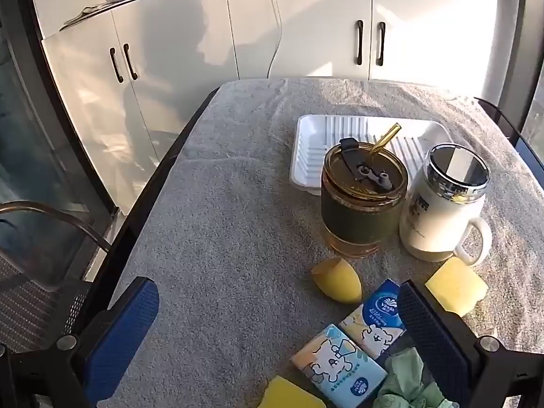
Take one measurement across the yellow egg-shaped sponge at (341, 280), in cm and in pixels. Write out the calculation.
Physical size ≈ 3.9 cm
Edges: (323, 293), (356, 272)
Size in pixels = √((356 − 323)² + (293 − 272)²) = 39 px
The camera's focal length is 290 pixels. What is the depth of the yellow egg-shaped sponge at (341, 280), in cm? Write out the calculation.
Depth = focal length × physical size ÷ size in pixels = 290 × 3.9 ÷ 39 = 29.0 cm
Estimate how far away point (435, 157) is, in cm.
26.3
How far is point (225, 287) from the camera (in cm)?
31.4
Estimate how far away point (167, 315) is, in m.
0.291
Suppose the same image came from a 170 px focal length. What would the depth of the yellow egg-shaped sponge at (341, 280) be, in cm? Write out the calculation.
Depth = focal length × physical size ÷ size in pixels = 170 × 3.9 ÷ 39 = 17.0 cm
